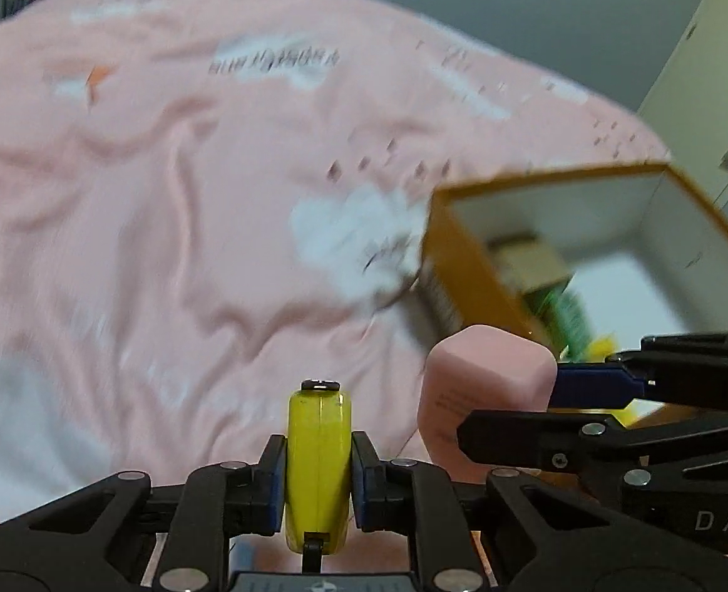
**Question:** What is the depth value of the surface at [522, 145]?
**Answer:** The camera is 73.9 centimetres from the surface at [522, 145].

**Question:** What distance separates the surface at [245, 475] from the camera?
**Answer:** The depth is 10.4 centimetres.

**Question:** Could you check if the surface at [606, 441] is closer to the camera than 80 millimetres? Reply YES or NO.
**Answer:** NO

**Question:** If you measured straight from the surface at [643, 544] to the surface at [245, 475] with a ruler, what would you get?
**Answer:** It comes to 8.8 centimetres.

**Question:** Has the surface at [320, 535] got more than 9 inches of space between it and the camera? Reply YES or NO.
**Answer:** NO

